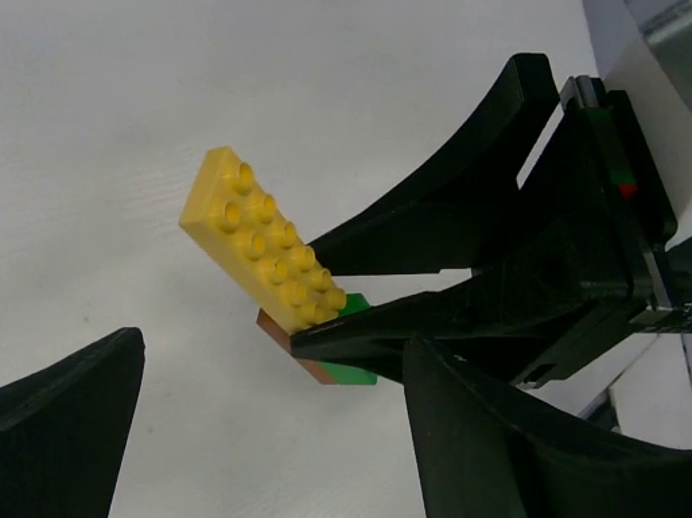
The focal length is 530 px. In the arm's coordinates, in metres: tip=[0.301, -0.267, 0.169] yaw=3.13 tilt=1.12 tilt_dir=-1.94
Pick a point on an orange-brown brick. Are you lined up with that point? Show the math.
Orange-brown brick: at (313, 365)
Where the gripper would land if lowered vertically: (110, 342)
Error right in the picture ≈ 0.057 m
Error up in the picture ≈ -0.010 m
Picture right, in the arm's axes = (cos(yaw), sin(yaw)) = (cos(3.13), sin(3.13)) = (-1.000, 0.012)
Picture up, in the arm's axes = (-sin(yaw), cos(yaw)) = (-0.012, -1.000)
Move = error right × picture right + error up × picture up = 0.057 × (-1.000, 0.012) + (-0.010) × (-0.012, -1.000) = (-0.057, 0.011) m
Goal = tip + move = (0.301, -0.267) + (-0.057, 0.011) = (0.244, -0.256) m
Length of the move = √((-0.057)² + 0.011²) = 0.058 m
Lined up (within 0.02 m)? 0.058 ≥ 0.02, so no
